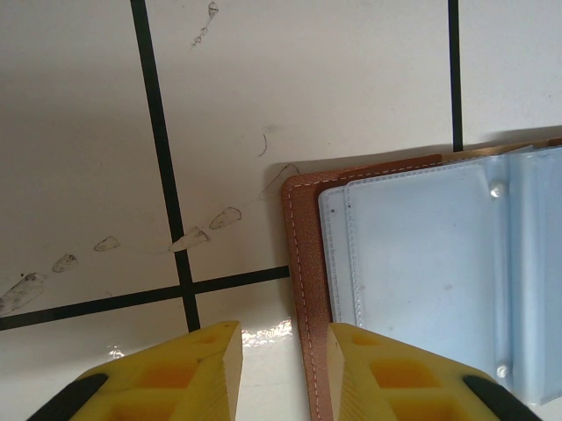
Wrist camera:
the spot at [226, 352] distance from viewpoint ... 74 millimeters.
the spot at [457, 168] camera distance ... 117 millimeters.
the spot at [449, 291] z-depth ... 120 millimeters.
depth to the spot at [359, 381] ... 61 millimeters.
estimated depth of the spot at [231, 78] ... 104 millimeters.
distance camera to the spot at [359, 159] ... 116 millimeters.
